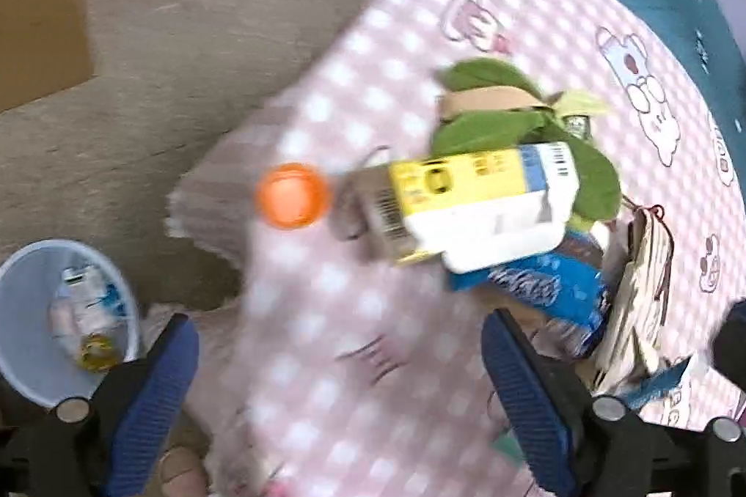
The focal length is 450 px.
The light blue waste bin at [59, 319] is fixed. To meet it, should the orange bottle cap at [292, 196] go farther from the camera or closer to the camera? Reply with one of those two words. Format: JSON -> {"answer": "farther"}
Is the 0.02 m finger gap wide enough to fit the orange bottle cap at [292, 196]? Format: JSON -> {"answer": false}
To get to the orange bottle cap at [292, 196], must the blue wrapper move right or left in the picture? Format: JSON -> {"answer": "left"}
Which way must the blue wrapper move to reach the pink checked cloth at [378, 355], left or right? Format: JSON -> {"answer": "left"}
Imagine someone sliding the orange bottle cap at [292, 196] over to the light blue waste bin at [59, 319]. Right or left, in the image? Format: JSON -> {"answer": "left"}
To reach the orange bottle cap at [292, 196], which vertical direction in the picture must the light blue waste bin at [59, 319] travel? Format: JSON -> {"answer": "up"}
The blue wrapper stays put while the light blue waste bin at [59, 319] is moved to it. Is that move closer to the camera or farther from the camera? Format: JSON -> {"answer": "closer"}
